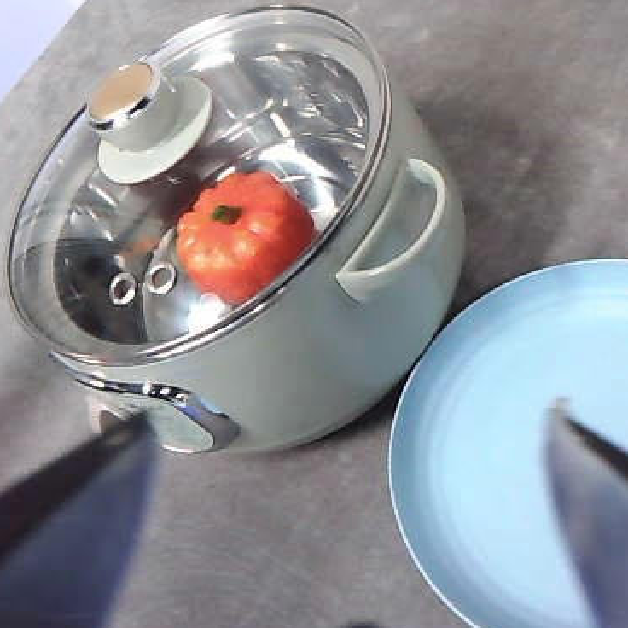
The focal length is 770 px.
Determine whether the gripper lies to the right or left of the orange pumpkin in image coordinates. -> right
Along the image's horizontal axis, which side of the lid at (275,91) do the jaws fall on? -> right
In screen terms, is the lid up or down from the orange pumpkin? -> up
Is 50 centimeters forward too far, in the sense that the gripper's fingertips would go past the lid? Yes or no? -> yes
